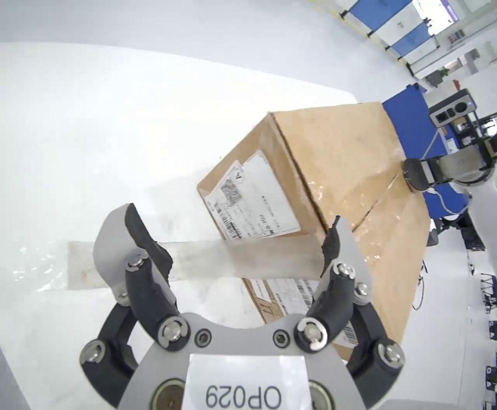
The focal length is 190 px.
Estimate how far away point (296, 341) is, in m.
0.055
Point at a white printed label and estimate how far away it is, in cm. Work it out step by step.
Pixel: (253, 205)
Endpoints: (229, 168), (264, 237)
Apparent span = √((264 - 229)² + (237 - 168)²) = 77 px
True span ≈ 8.2 cm
Depth = focal length × true span / apparent span = 190 × 8.2 / 77 = 20.2 cm
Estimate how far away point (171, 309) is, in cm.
6.9
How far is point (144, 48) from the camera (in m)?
0.982
